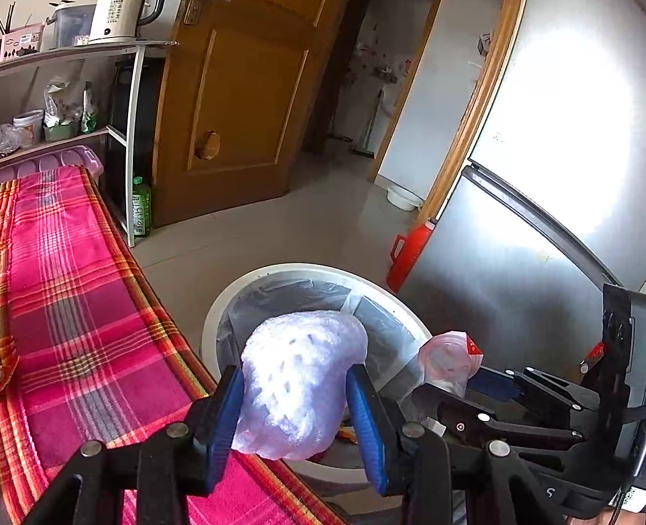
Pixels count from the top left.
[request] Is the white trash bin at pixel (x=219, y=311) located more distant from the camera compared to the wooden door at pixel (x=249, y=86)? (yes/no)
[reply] no
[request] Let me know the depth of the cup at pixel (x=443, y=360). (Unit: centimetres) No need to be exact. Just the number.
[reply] 17
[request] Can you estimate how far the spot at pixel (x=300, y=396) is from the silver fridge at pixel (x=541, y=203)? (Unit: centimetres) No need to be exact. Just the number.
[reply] 61
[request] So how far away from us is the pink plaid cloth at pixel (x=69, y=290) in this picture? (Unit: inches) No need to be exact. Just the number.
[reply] 6
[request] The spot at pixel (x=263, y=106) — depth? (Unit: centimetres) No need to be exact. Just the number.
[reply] 116
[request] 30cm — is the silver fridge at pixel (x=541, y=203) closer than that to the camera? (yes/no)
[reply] no
